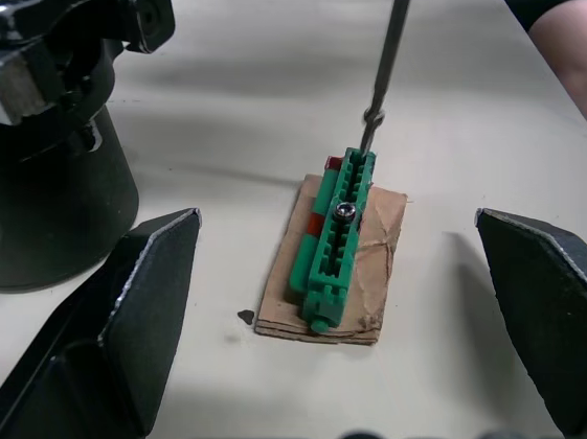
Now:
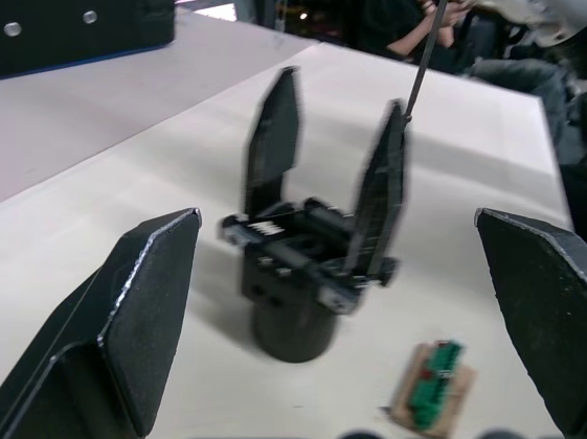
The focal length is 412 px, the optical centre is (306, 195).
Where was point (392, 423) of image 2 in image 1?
[265, 338]
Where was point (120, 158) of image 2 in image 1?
out of view
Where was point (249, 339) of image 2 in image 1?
out of view
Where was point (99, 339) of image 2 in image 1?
on the gripper
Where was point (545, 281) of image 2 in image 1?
on the gripper
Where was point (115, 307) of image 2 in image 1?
on the gripper
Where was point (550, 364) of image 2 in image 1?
on the gripper
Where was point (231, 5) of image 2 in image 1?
out of view
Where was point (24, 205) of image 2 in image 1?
out of view
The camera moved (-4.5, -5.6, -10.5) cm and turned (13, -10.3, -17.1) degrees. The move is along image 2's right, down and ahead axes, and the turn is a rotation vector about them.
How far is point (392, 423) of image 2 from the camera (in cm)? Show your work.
Same point in image 1: (265, 338)
Lens distortion: small
With the camera's turn undone = (265, 338) rotated by (-13, 10.3, 17.1) degrees = (279, 440)
Shift in x = 279 - 392 = -113 px
Pixels from centre = 279 - 306 = -27 px
Depth = (focal length * move right - pixels from centre * move ahead) / shift = (412 * (-4.5) - (-27) * (-10.5)) / (-113) = (-1854 - 283.5) / (-113) = -2137.5 / (-113) = 18.9 cm
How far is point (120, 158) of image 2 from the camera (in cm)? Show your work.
Same point in image 1: out of view, so can't triangulate
Estimated depth: about 34.8 cm
